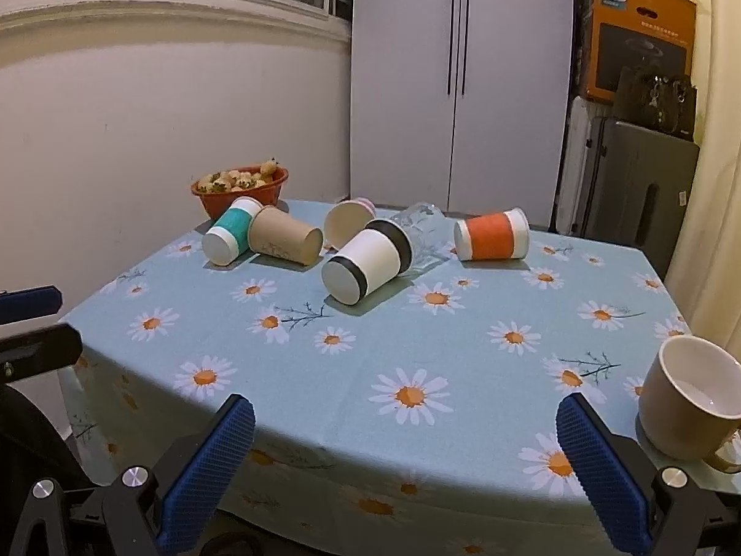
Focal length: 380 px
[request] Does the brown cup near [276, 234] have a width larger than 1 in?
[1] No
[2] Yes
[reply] [2]
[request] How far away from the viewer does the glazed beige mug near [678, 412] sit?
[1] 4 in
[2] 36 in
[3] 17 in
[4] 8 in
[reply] [4]
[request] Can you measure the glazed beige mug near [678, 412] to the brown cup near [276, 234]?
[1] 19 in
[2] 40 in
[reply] [1]
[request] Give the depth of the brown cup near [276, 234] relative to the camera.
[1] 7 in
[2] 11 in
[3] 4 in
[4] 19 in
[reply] [4]
